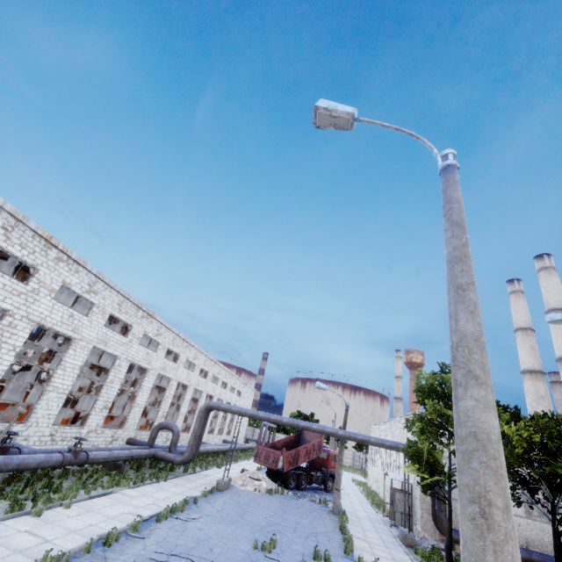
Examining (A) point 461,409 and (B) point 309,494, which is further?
(B) point 309,494

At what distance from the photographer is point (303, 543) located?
43.7ft

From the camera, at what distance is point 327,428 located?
66.6 ft

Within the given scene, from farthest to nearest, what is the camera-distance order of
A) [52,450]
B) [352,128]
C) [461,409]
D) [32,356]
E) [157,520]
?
[32,356] → [52,450] → [157,520] → [352,128] → [461,409]

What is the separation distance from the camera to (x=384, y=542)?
54.1ft

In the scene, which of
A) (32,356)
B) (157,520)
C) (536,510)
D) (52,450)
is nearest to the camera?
(157,520)

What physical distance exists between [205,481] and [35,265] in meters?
18.6

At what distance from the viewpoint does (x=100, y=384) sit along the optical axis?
2202 centimetres

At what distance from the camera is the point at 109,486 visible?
14.5 m

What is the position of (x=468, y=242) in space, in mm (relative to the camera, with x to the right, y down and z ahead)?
(2482, -506, 3721)

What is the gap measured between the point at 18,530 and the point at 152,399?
174 feet

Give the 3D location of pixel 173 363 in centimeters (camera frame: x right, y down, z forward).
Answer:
(-1151, 888, 3006)

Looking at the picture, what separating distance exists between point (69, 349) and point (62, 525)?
36.2ft

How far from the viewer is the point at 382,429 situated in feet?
114

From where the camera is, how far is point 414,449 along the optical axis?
14492mm

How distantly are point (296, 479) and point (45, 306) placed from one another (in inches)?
950

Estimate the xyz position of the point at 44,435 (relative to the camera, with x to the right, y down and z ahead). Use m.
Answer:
(-14.41, 9.44, 17.11)

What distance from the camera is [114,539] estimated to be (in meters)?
9.38

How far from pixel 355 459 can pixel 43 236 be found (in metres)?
78.3

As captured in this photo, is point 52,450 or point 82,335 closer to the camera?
point 52,450

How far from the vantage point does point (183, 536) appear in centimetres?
1123

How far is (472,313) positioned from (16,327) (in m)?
20.1

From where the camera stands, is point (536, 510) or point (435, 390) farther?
point (536, 510)
